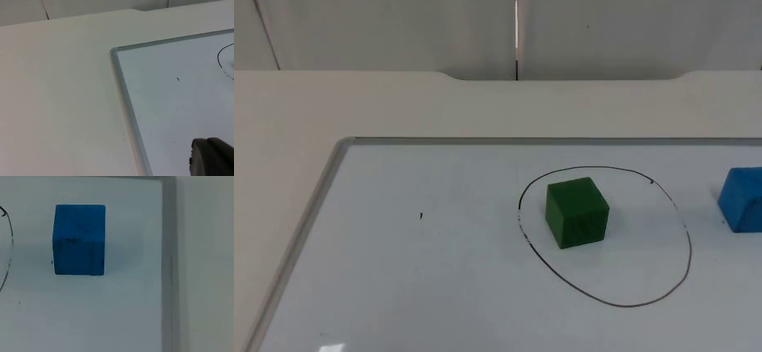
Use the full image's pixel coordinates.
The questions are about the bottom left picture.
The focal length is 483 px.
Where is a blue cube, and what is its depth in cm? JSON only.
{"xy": [80, 240], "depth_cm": 43.8}
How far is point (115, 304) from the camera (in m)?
0.452
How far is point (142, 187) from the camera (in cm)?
56.4
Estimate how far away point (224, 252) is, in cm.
49.7
